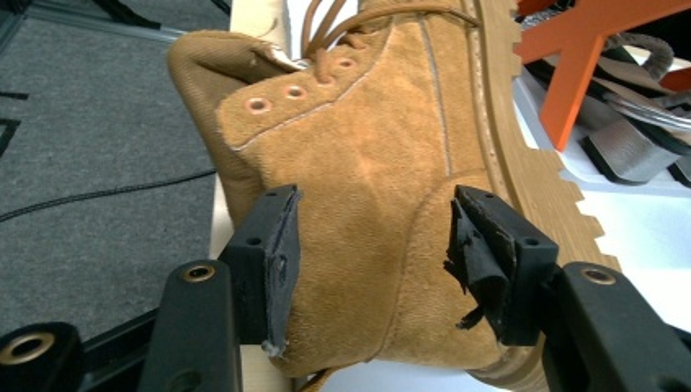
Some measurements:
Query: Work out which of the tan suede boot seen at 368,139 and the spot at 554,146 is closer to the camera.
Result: tan suede boot seen at 368,139
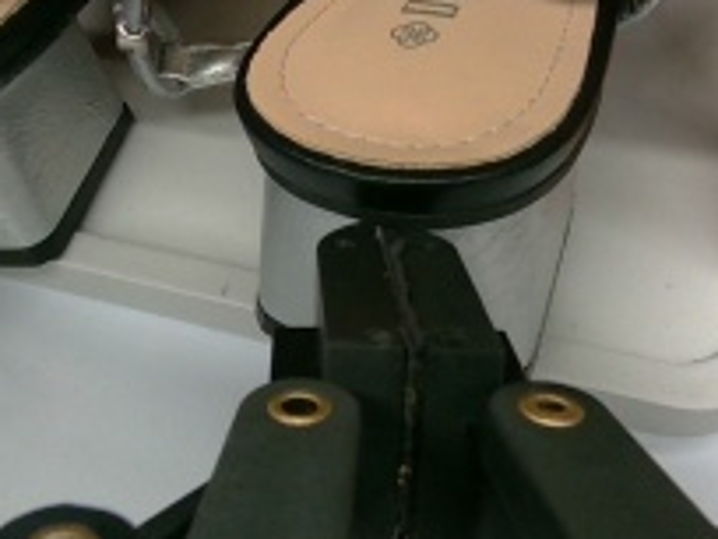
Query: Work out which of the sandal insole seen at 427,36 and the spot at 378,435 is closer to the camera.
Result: spot at 378,435
